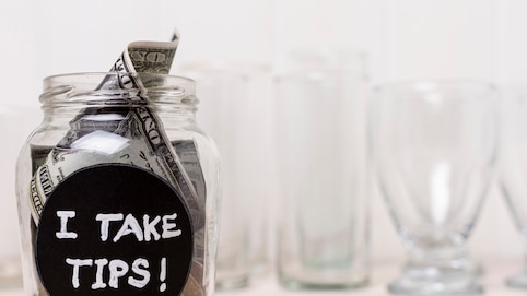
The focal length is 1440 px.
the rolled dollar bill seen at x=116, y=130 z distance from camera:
26.0 inches
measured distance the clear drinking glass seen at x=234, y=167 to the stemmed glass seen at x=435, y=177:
5.7 inches
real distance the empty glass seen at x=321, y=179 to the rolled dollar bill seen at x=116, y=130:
12.9 inches
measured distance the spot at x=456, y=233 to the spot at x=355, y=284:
3.1 inches
